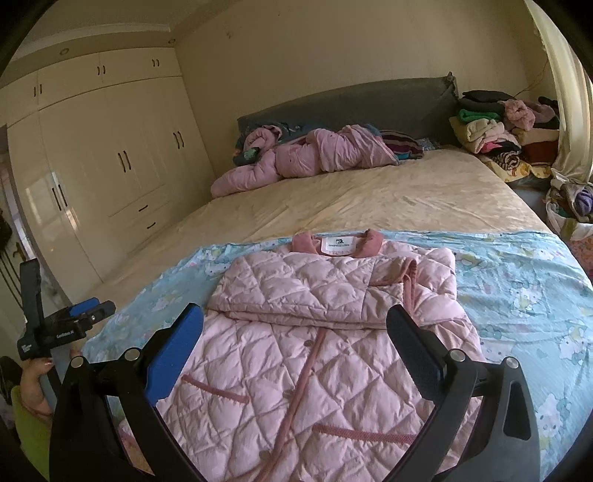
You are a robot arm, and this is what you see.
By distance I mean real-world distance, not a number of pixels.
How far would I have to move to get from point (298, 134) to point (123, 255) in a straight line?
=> About 1.89 metres.
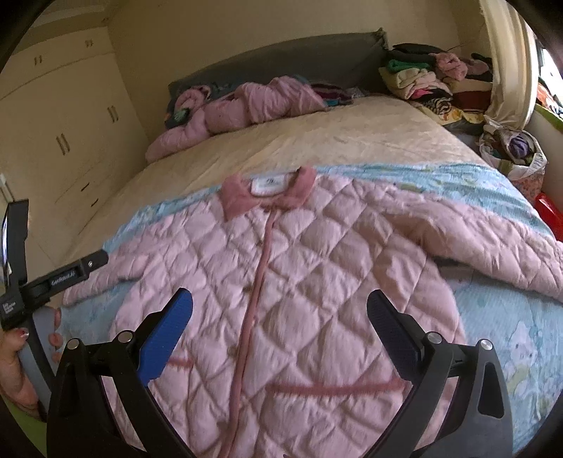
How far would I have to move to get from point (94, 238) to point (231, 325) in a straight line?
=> About 0.90 metres.
